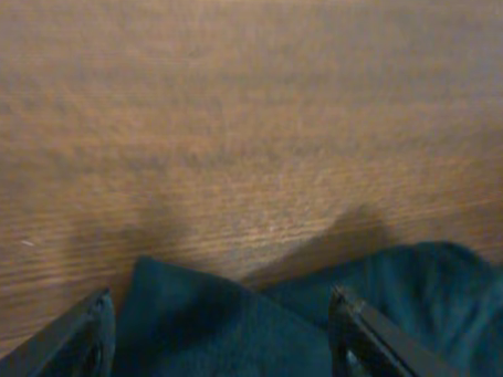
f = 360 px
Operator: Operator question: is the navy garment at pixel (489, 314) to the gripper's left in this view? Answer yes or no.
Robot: No
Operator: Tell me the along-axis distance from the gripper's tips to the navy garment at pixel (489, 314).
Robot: 4.1 cm
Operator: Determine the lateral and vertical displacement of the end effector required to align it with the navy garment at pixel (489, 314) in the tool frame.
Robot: 11.5 cm right, then 4.7 cm down
